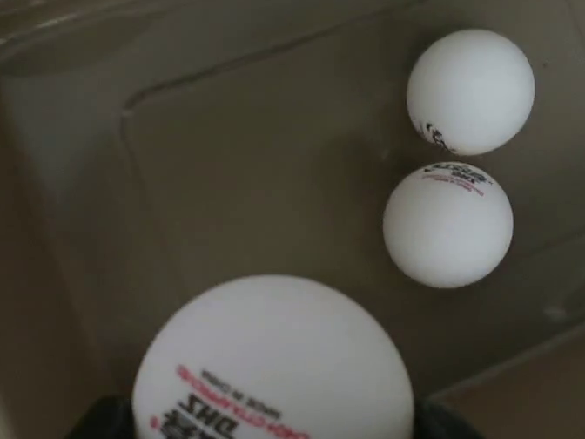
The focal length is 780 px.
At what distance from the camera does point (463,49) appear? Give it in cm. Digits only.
25.9
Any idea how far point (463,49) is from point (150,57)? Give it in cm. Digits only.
10.3
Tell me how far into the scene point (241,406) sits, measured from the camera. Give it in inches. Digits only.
3.7
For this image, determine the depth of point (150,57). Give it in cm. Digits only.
26.7
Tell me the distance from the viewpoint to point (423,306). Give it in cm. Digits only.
27.7
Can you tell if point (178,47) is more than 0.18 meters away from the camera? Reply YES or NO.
YES
